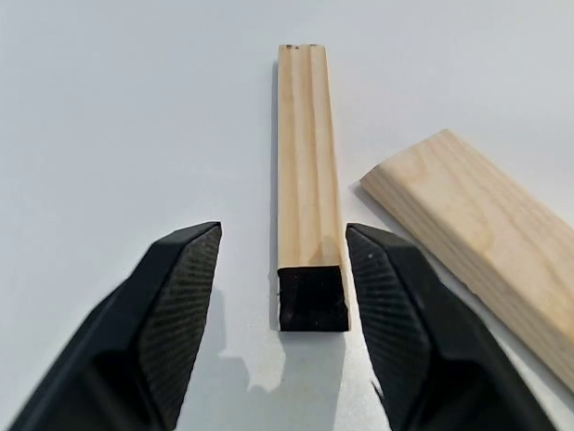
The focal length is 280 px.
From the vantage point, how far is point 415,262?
66mm

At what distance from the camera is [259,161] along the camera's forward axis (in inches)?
5.84

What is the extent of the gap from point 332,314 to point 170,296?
65mm

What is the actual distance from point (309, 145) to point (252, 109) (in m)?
0.047

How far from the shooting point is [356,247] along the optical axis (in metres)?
0.088

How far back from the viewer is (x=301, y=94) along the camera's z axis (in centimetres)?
15.3

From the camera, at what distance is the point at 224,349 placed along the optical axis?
0.109 meters

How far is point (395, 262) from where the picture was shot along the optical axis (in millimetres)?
66

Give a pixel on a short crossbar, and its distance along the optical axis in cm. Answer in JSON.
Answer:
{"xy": [307, 192], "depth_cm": 12.9}

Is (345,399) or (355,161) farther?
(355,161)

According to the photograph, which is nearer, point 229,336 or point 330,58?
point 229,336

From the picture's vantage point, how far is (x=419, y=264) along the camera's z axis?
0.066m

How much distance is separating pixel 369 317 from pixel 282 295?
0.040 m

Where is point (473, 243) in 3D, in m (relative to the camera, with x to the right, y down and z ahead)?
(0.075, 0.011, 0.114)

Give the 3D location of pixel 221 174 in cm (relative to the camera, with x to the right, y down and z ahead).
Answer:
(-3.4, -2.1, 14.5)

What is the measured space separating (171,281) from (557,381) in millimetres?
143

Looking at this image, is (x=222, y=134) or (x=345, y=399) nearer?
(x=345, y=399)

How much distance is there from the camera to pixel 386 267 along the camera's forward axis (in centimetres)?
6.7
